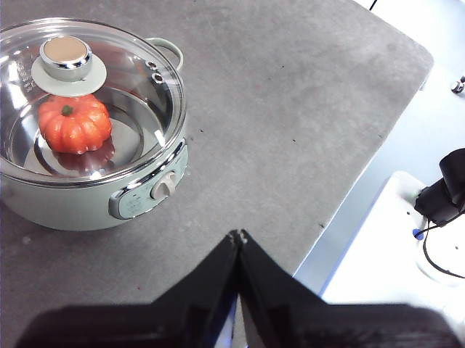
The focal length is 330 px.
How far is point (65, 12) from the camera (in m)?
0.621
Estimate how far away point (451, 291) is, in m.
0.487
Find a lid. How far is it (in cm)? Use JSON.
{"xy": [146, 95], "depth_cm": 46.5}
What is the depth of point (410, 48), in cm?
78.7
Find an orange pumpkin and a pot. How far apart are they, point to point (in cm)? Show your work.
Orange pumpkin: pixel (75, 123), depth ≈ 38.2 cm
Pot: pixel (43, 210), depth ≈ 36.9 cm
Offset across the image ≈ 10.3 cm
Depth offset = 38.2 - 36.9 = 1.3 cm
Distance = √(offset across the image² + depth offset²) = √(10.3² + 1.3²) = 10.4 cm
